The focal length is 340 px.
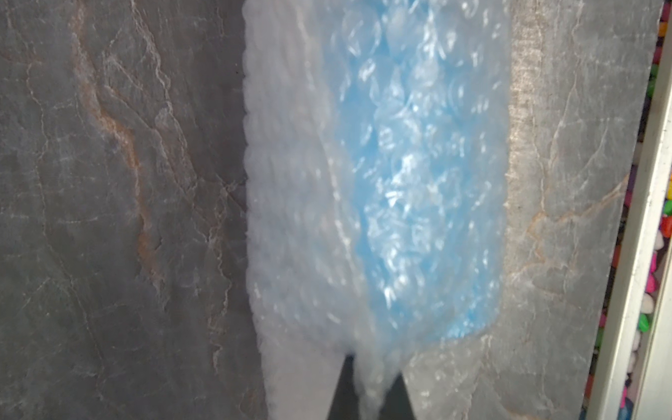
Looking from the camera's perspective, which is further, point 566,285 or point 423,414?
point 566,285

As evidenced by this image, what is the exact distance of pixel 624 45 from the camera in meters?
0.150

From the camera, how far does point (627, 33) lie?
149mm

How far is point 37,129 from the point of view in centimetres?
18.7

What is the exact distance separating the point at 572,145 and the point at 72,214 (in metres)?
0.263

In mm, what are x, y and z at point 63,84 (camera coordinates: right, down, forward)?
(-140, -61, 182)

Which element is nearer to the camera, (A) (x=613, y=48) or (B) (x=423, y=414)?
(B) (x=423, y=414)

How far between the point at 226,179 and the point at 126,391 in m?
0.125

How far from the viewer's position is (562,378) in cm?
17.9

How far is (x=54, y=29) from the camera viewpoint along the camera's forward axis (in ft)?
0.583

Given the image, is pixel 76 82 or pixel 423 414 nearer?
pixel 423 414

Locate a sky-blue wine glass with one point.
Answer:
(414, 169)

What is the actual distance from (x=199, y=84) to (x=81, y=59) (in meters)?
0.062

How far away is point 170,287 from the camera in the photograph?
0.193 m

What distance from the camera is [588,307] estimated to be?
172mm

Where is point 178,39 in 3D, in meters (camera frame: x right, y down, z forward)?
(-0.080, -0.082, 0.172)

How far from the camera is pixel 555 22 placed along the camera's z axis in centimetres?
15.2

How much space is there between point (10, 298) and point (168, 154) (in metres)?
0.116
